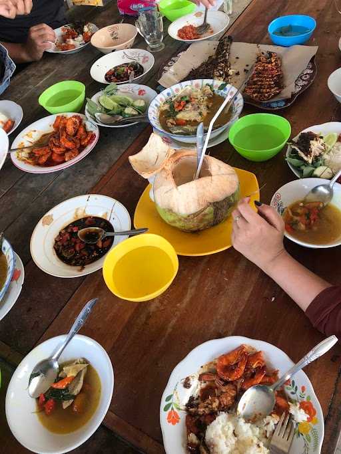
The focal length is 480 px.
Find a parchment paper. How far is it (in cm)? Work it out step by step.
Position in the image: (242, 63)
Edges: (161, 76), (310, 59)
Size in pixels = sqrt((310 - 161)^2 + (76 - 59)^2) = 150 px
Real size: about 37.9 cm
Distance from the camera = focal length * real size / size in pixels = 480 * 37.9 / 150 = 121.3 cm
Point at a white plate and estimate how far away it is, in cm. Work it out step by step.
Position in the image: (64, 219)
Edges: (34, 260), (119, 202)
Size in pixels = sqrt((119 - 34)^2 + (260 - 202)^2) = 103 px
Real size: about 20.0 cm
Distance from the camera = focal length * real size / size in pixels = 480 * 20.0 / 103 = 93.2 cm
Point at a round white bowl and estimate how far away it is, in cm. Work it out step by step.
Position in the image: (196, 84)
Edges: (148, 114), (242, 98)
Size in pixels = sqrt((242 - 148)^2 + (114 - 98)^2) = 95 px
Real size: about 21.4 cm
Distance from the camera = focal length * real size / size in pixels = 480 * 21.4 / 95 = 108.1 cm
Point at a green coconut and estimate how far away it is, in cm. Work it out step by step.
Position in the image: (184, 188)
Edges: (137, 153), (229, 213)
Size in pixels = sqrt((229 - 137)^2 + (213 - 153)^2) = 110 px
Real size: about 18.7 cm
Distance from the camera = focal length * real size / size in pixels = 480 * 18.7 / 110 = 81.6 cm
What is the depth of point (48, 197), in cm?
103.6
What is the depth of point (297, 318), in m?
0.767
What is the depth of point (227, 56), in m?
1.212
